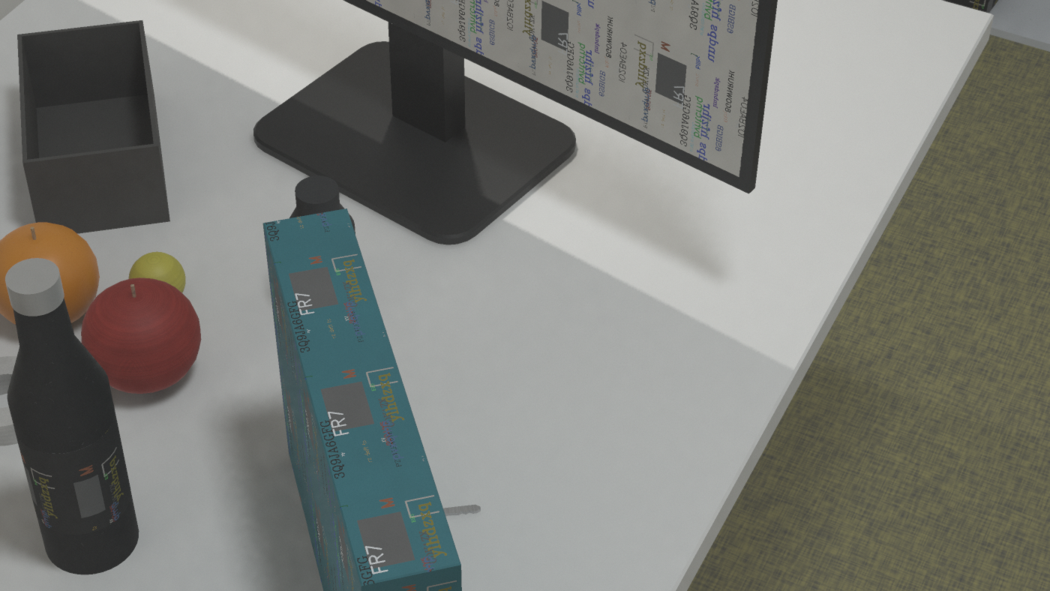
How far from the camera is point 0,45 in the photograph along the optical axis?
5.347ft

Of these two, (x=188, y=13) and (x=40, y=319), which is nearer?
(x=40, y=319)

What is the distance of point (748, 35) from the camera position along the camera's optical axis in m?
1.245

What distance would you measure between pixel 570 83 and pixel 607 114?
35 millimetres

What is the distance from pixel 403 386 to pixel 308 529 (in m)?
0.223

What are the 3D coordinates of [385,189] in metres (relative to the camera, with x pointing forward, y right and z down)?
(1.483, -0.108, -0.082)

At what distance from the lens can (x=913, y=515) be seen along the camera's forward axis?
2.326m

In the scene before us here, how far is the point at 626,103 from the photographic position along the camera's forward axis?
1.354 metres

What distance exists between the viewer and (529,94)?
1.588 m

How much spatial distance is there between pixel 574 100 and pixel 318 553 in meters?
0.390

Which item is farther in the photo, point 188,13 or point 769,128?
point 188,13

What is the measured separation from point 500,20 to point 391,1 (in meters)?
0.109

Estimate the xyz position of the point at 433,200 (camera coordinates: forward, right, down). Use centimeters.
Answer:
(147.4, -7.0, -7.3)

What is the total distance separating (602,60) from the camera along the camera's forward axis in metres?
1.344

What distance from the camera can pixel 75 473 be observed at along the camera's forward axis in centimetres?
115.8

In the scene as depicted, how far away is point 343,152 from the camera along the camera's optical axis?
1515mm

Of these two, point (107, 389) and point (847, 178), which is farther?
point (847, 178)
